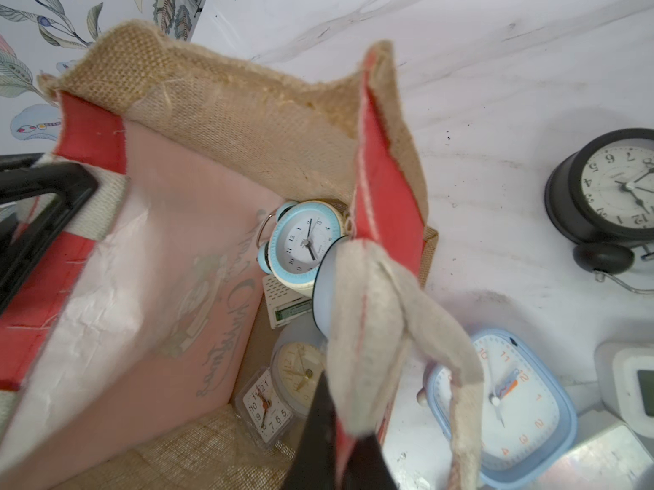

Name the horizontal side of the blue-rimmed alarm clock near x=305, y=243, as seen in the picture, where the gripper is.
right

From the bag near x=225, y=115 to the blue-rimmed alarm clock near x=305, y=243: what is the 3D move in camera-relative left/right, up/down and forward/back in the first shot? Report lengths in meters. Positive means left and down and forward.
[-0.027, 0.062, 0.102]

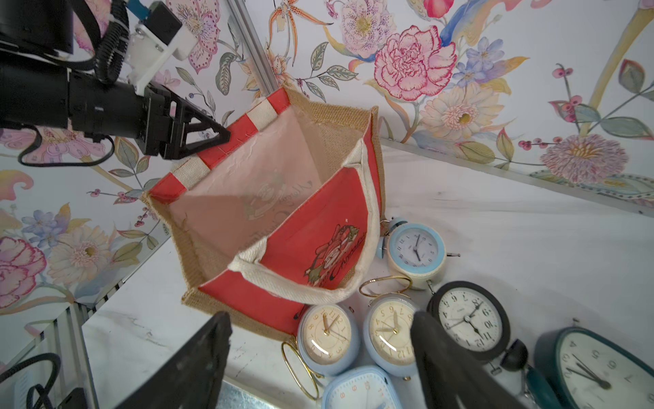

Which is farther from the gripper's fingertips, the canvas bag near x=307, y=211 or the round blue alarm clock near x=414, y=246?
round blue alarm clock

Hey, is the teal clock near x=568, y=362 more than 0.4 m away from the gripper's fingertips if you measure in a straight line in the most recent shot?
no

